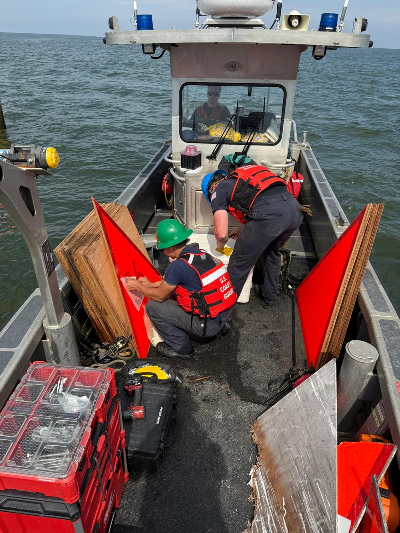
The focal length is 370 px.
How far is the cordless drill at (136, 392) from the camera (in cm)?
280.5
